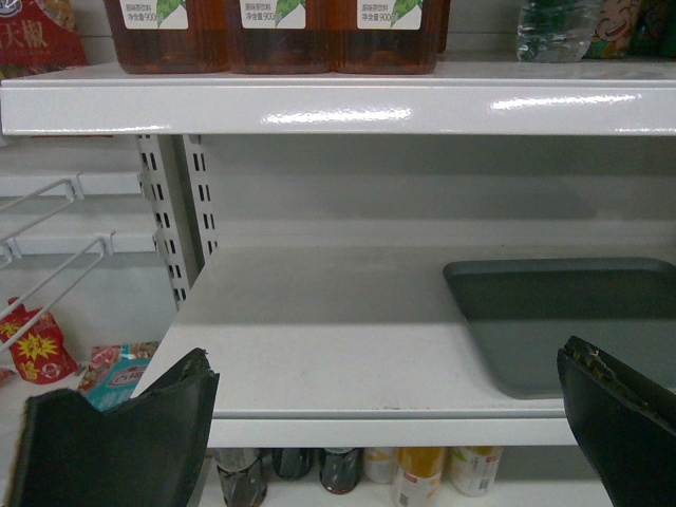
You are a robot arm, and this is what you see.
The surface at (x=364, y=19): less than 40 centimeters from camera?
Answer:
yes
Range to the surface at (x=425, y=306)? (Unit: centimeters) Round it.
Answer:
54 centimeters
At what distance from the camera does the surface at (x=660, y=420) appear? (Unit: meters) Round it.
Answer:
0.07 meters
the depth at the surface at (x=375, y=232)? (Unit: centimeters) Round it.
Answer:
67 centimeters
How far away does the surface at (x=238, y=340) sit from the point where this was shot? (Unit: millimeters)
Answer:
487 millimeters
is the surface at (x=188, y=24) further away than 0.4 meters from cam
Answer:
no
